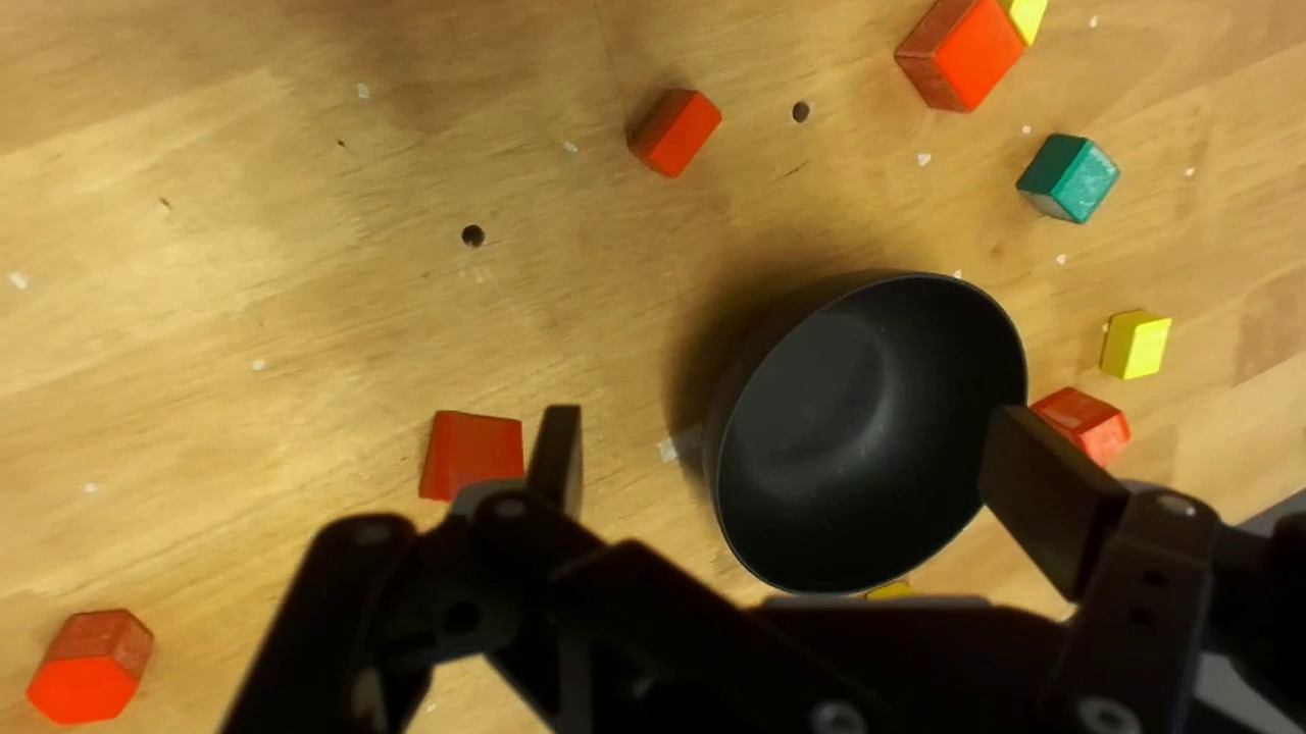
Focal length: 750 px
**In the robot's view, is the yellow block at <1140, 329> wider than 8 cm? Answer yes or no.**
no

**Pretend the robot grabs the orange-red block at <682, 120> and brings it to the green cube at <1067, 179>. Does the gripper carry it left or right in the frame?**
right

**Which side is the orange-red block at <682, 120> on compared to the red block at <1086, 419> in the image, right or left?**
left

